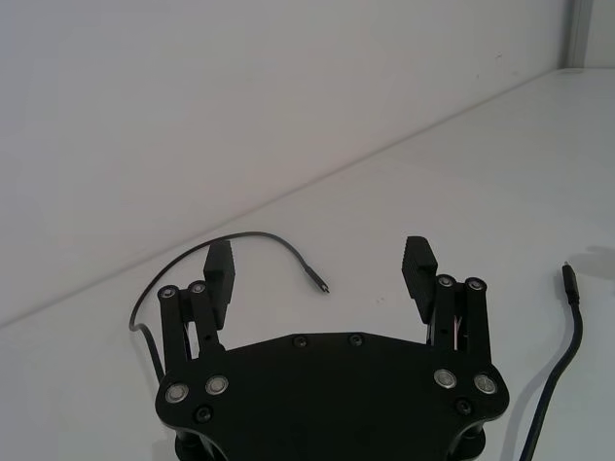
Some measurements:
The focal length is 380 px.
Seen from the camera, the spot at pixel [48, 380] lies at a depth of 364 millimetres.
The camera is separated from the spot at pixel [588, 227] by 348 millimetres.
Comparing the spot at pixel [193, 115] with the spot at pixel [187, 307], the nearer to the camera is the spot at pixel [187, 307].
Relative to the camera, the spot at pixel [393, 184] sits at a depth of 516 millimetres.
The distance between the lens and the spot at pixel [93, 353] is 383 millimetres.
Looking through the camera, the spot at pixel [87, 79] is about 401 millimetres away.
